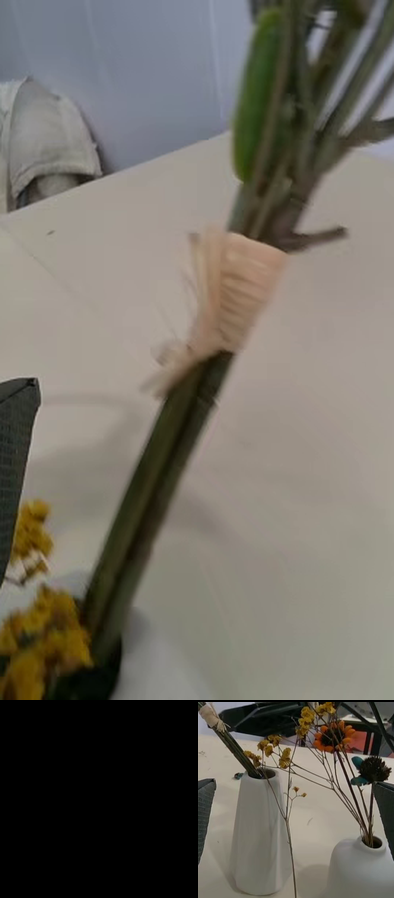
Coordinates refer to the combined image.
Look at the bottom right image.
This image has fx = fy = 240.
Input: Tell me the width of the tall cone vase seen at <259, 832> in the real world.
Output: 2.3 in
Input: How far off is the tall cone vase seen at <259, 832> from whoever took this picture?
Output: 9.9 in
